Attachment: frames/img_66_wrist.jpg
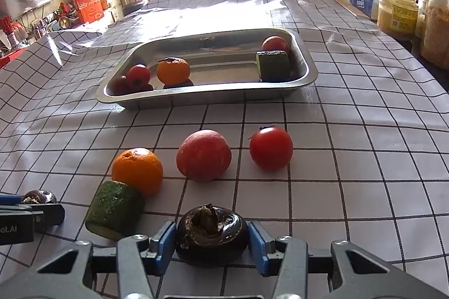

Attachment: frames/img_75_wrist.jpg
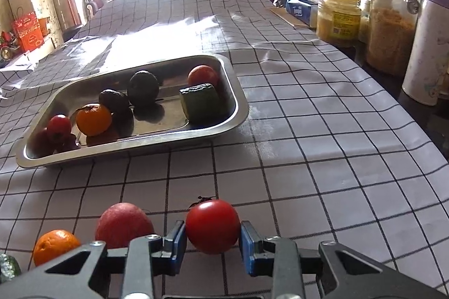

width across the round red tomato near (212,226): 28 mm.
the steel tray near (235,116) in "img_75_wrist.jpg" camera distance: 222 mm.
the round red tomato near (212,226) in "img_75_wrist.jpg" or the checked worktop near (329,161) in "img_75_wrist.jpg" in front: The round red tomato.
